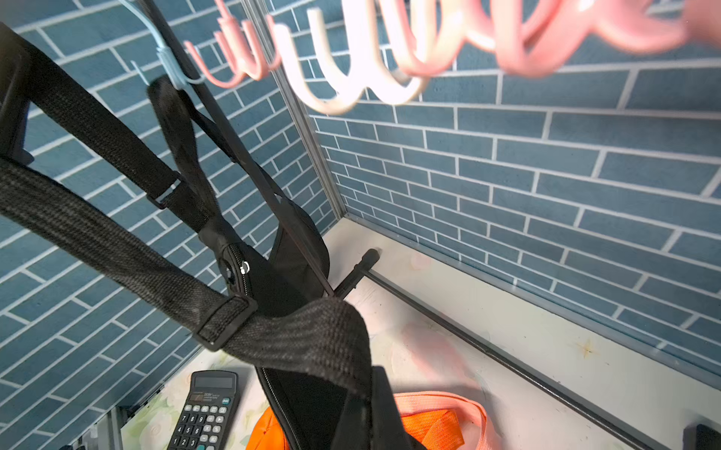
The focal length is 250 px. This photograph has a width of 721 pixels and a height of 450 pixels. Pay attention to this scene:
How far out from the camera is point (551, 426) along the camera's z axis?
0.37 m

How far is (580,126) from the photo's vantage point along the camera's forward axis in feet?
0.99

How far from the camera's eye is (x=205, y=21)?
1.580 ft

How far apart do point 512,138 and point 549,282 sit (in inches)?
10.89

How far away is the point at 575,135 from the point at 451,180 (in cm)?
19.6

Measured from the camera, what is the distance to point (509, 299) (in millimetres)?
509

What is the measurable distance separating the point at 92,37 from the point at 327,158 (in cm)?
47.5

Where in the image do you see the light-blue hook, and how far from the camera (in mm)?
[171,77], 272 mm

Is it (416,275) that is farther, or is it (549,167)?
(416,275)

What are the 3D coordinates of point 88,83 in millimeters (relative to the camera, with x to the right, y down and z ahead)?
(-444, -226, 407)

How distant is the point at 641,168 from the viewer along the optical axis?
0.29 m

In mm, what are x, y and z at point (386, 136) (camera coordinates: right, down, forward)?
(46, -188, 526)

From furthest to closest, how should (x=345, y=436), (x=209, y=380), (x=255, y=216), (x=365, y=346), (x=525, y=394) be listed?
1. (x=255, y=216)
2. (x=209, y=380)
3. (x=525, y=394)
4. (x=365, y=346)
5. (x=345, y=436)

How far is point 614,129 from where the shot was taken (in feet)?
0.93

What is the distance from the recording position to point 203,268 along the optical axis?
0.62m

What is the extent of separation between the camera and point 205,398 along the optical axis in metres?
0.51

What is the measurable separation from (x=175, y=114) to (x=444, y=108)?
36.8 cm

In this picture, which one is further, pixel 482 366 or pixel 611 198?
pixel 482 366
